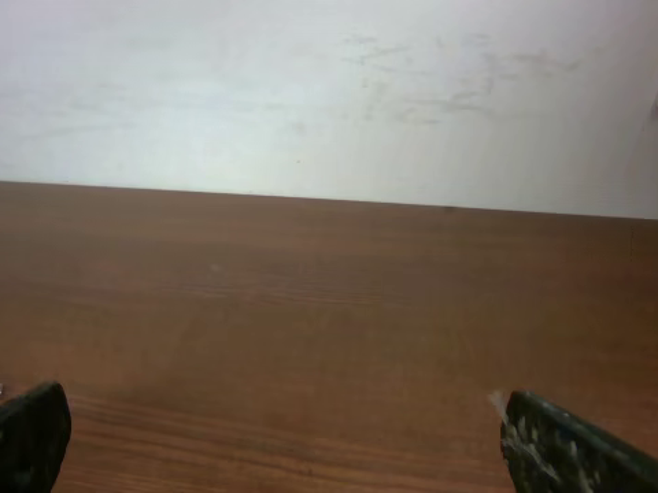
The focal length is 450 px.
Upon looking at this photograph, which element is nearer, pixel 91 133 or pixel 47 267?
pixel 47 267

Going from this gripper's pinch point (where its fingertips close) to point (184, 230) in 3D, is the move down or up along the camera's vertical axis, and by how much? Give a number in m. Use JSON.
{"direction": "up", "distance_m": 0.054}

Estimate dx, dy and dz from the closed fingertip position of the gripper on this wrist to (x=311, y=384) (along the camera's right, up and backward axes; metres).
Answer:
(-0.005, -0.067, -0.236)

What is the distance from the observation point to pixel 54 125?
59.9cm

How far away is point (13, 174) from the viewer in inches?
25.15

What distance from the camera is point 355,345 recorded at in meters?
0.37

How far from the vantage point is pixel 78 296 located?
405 mm

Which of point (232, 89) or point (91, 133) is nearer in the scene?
point (232, 89)

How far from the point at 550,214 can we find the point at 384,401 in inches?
16.67

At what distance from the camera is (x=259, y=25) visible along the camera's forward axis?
529mm

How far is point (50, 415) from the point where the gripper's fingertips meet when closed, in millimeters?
48

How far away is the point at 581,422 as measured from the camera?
0.262 ft

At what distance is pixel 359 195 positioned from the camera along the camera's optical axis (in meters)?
0.63

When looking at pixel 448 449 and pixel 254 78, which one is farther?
pixel 254 78

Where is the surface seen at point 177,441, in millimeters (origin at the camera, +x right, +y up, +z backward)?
(-98, -126, -279)

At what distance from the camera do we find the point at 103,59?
1.821 feet

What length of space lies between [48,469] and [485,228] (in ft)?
1.84

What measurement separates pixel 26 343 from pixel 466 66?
54.4 centimetres

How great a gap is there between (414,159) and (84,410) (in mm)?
474

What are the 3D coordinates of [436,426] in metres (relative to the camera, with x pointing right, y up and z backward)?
(0.071, -0.121, -0.305)

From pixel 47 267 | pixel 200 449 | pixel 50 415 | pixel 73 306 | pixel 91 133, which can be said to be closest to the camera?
pixel 50 415

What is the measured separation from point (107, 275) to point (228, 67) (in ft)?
0.98

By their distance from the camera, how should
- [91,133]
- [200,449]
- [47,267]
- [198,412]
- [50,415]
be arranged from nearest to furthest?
[50,415] < [200,449] < [198,412] < [47,267] < [91,133]

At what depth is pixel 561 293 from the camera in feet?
1.49

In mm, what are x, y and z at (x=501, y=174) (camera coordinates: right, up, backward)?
(223, 94, -604)

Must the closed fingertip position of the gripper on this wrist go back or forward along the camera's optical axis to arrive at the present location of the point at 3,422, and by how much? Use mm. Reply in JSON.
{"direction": "back", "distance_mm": 26}

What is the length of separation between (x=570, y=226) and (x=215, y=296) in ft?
1.49
